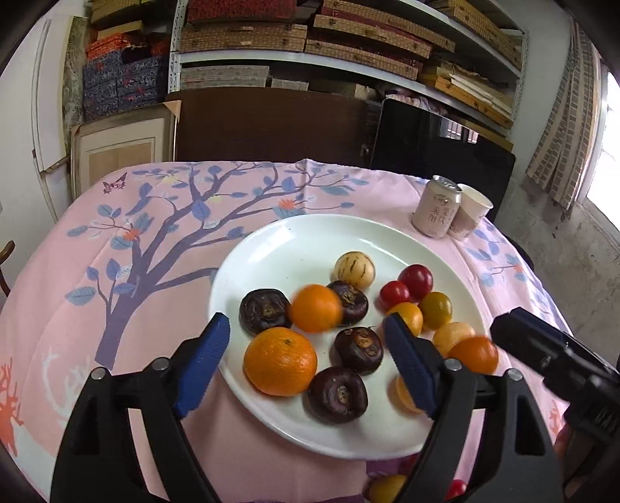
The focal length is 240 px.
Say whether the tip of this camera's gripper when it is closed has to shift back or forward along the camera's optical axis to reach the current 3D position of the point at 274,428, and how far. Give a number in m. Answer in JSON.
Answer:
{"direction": "back", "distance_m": 0.026}

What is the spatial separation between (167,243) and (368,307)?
0.229 m

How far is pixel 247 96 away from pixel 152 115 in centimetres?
42.2

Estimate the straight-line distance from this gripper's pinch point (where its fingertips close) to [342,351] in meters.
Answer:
0.051

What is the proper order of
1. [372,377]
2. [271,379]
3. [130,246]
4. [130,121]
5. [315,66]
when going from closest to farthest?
[271,379]
[372,377]
[130,246]
[130,121]
[315,66]

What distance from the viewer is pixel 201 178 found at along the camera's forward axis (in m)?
0.372

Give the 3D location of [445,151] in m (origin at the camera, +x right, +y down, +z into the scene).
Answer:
(0.676, -0.501, 0.935)

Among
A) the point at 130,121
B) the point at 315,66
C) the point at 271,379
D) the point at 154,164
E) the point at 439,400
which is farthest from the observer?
the point at 315,66

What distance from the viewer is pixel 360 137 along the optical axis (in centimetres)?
96.3

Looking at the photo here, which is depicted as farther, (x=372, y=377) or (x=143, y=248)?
(x=143, y=248)

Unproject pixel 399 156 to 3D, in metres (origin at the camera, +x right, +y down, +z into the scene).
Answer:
(0.415, -0.440, 0.946)

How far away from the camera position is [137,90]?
71.2 centimetres

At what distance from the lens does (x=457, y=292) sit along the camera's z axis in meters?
0.224

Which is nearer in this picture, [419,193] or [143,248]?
[143,248]

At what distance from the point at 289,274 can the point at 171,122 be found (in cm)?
95.0

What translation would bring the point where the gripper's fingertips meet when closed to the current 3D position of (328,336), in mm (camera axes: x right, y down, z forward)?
(19, 33, 59)

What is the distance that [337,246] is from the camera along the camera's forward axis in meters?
0.272

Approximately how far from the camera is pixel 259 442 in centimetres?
12.2

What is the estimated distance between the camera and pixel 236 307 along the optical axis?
0.181 metres

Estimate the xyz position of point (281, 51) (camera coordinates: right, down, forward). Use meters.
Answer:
(-0.100, -0.830, 0.704)

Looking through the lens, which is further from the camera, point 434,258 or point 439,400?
point 434,258

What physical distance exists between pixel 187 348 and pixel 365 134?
109.6cm

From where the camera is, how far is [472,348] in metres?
0.129

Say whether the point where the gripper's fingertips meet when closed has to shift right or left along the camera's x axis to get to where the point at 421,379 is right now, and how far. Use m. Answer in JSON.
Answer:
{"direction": "right", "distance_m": 0.042}

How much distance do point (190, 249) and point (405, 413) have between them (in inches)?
10.31

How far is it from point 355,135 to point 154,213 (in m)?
0.934

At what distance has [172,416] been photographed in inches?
1.92
